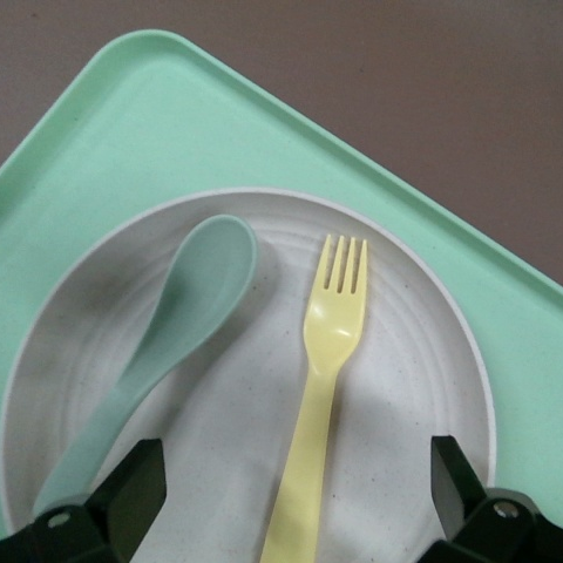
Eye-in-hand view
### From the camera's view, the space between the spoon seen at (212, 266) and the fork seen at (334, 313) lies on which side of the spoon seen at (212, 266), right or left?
right

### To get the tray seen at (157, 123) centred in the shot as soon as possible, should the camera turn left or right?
left

